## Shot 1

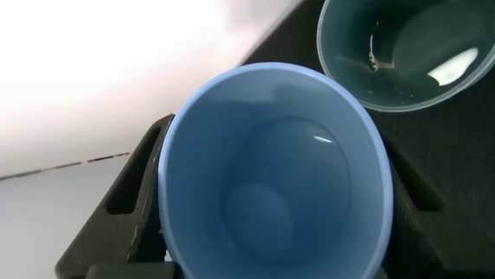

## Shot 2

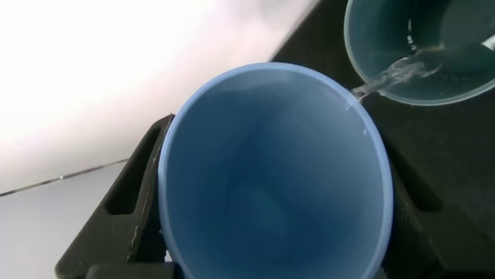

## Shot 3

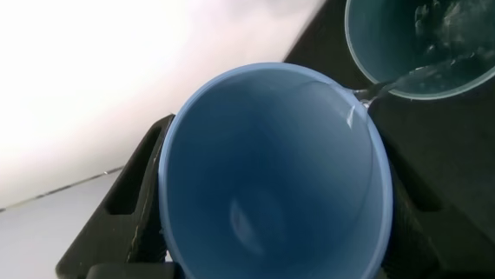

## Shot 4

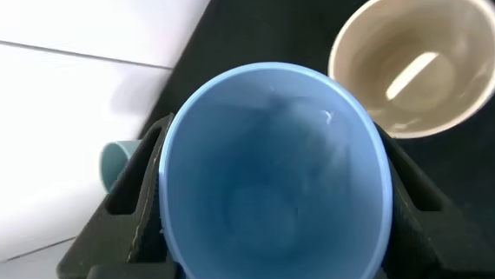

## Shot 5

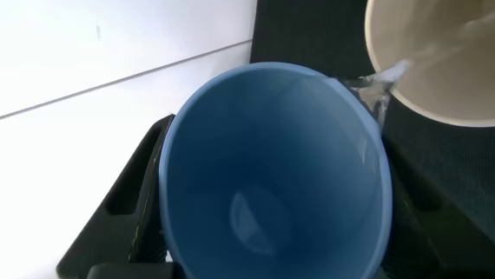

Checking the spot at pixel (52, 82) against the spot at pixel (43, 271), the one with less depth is the spot at pixel (52, 82).
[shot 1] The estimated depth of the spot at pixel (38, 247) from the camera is 28.2cm.
